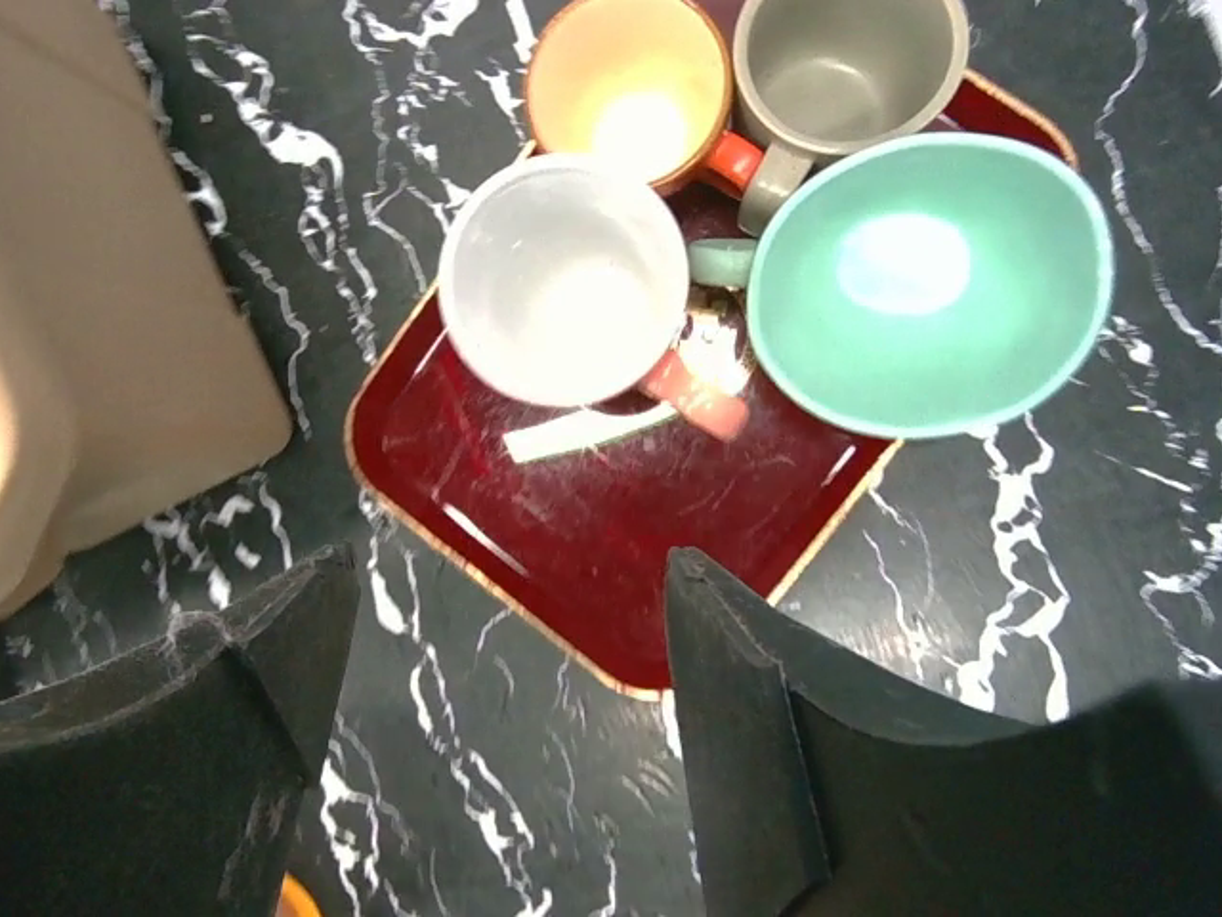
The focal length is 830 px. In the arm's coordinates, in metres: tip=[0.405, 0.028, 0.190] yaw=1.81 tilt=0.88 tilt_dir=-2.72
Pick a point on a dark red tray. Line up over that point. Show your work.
Dark red tray: pixel (560, 526)
Going straight down, the gripper lands at: (615, 508)
Offset right in the image ≈ -0.021 m
Offset up in the image ≈ -0.007 m
Image right, in the arm's axes = (cos(yaw), sin(yaw)) = (cos(1.81), sin(1.81)) = (-0.237, 0.972)
Image up, in the arm's axes = (-sin(yaw), cos(yaw)) = (-0.972, -0.237)
Move = offset right · image right + offset up · image up = -0.021 · (-0.237, 0.972) + (-0.007) · (-0.972, -0.237) = (0.012, -0.019) m
Target = tip + move = (0.405, 0.028) + (0.012, -0.019) = (0.417, 0.009) m
Length of the move = √(0.012² + (-0.019)²) = 0.022 m
Lined up to begin with (within 0.02 m)? 0.022 ≥ 0.02, so no
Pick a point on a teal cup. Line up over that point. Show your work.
Teal cup: pixel (930, 277)
Going straight down, the gripper lands at: (615, 508)
Offset right in the image ≈ 0.109 m
Offset up in the image ≈ 0.080 m
Image right, in the arm's axes = (cos(yaw), sin(yaw)) = (cos(1.81), sin(1.81)) = (-0.237, 0.972)
Image up, in the arm's axes = (-sin(yaw), cos(yaw)) = (-0.972, -0.237)
Move = offset right · image right + offset up · image up = 0.109 · (-0.237, 0.972) + 0.080 · (-0.972, -0.237) = (-0.104, 0.087) m
Target = tip + move = (0.405, 0.028) + (-0.104, 0.087) = (0.301, 0.115) m
Length of the move = √((-0.104)² + 0.087²) = 0.136 m
Lined up to begin with (within 0.02 m)? 0.136 ≥ 0.02, so no
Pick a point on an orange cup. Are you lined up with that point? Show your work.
Orange cup: pixel (627, 85)
Going straight down, the gripper lands at: (615, 508)
Offset right in the image ≈ 0.010 m
Offset up in the image ≈ 0.137 m
Image right, in the arm's axes = (cos(yaw), sin(yaw)) = (cos(1.81), sin(1.81)) = (-0.237, 0.972)
Image up, in the arm's axes = (-sin(yaw), cos(yaw)) = (-0.972, -0.237)
Move = offset right · image right + offset up · image up = 0.010 · (-0.237, 0.972) + 0.137 · (-0.972, -0.237) = (-0.136, -0.023) m
Target = tip + move = (0.405, 0.028) + (-0.136, -0.023) = (0.269, 0.005) m
Length of the move = √((-0.136)² + (-0.023)²) = 0.138 m
Lined up (within 0.02 m)? 0.138 ≥ 0.02, so no
